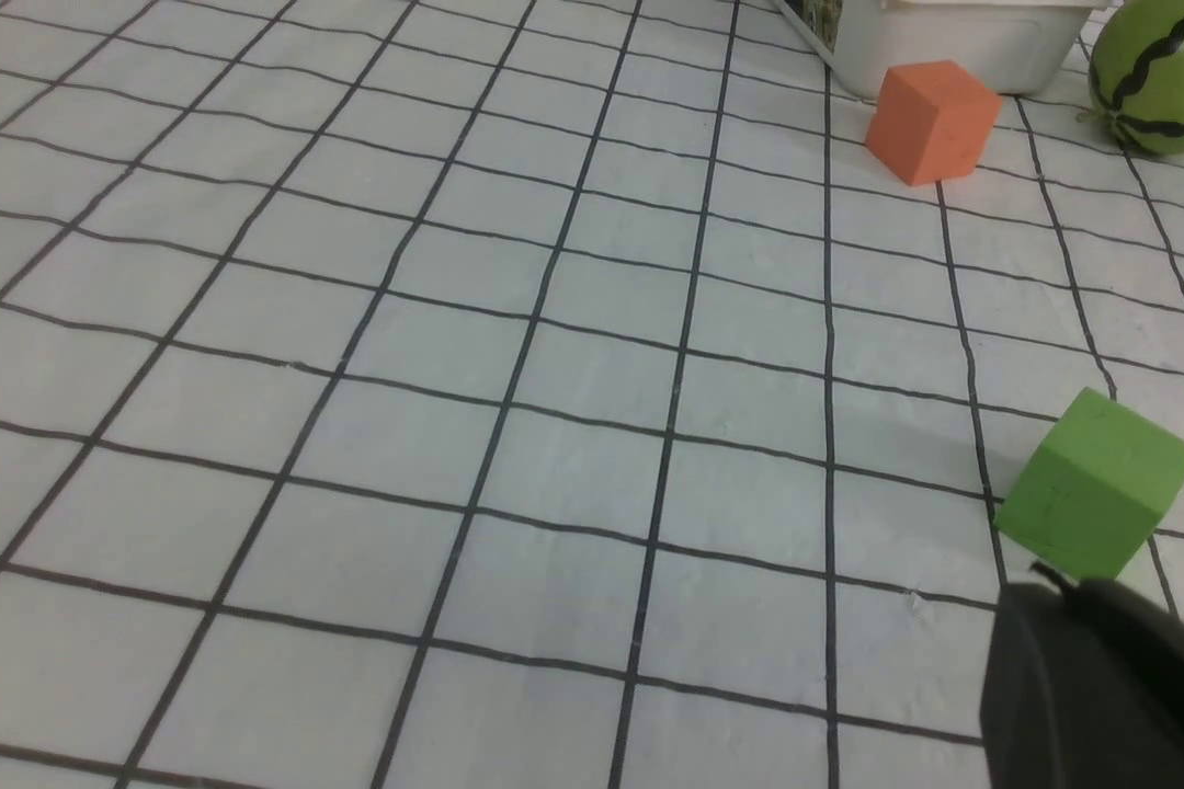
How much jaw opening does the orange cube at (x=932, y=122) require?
I'd put it at 4.7 cm.
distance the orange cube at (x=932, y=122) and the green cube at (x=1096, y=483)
Close to 18.1 cm.
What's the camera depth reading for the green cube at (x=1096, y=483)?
About 25.3 cm from the camera.
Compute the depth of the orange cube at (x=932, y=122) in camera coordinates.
38.0 cm from the camera.
